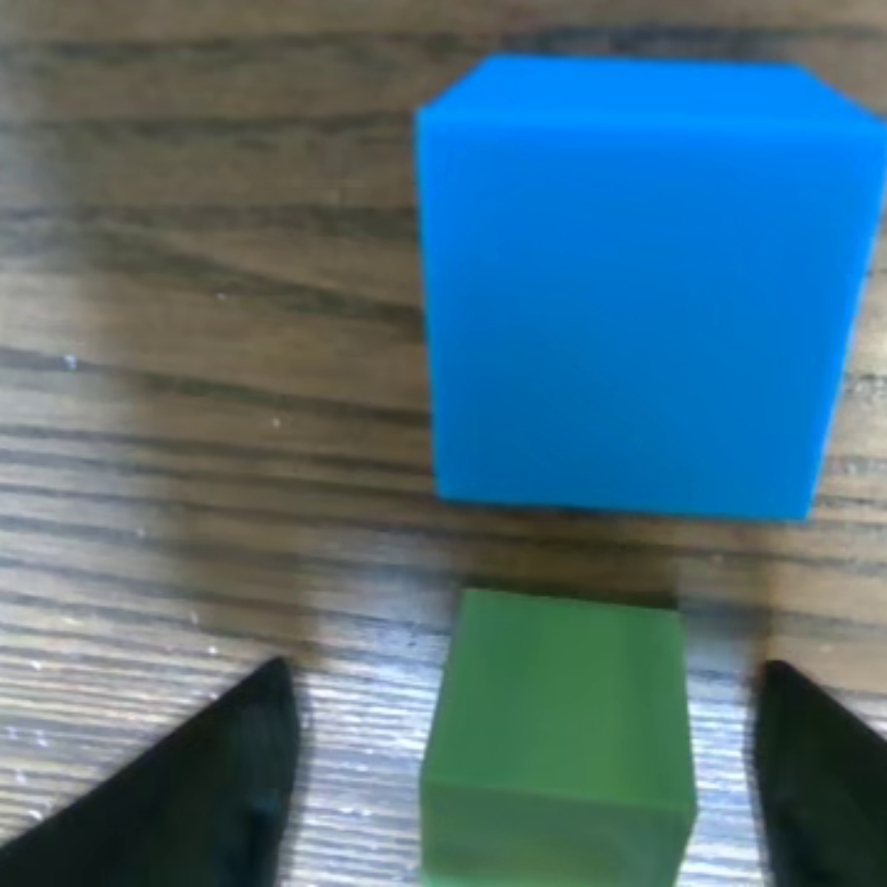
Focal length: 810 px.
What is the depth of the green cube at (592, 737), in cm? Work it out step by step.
Real size: about 2.6 cm
Edges: (429, 737), (691, 737)
Size in the image = 691 - 429 = 262 px
Distance from the camera = focal length * real size / size in the image = 810 * 2.6 / 262 = 8.0 cm
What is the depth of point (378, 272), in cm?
7.7
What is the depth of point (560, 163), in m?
0.04
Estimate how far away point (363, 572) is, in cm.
9.7
